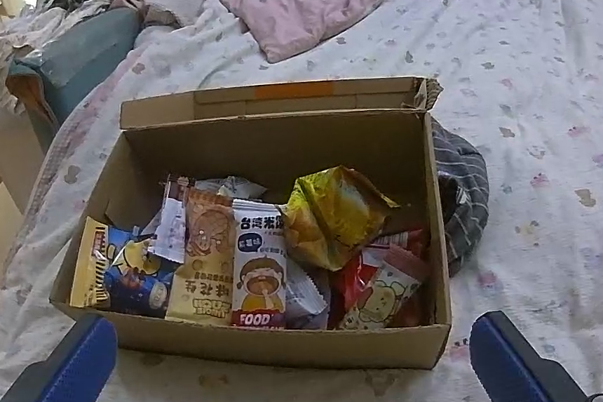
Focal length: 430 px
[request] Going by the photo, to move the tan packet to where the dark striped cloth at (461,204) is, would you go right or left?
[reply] right
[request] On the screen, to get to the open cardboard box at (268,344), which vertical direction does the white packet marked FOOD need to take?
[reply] down
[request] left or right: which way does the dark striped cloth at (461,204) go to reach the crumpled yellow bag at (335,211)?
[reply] left
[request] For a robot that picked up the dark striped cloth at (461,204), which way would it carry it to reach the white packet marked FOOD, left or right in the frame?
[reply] left
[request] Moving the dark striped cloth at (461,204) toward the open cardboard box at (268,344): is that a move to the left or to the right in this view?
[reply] left
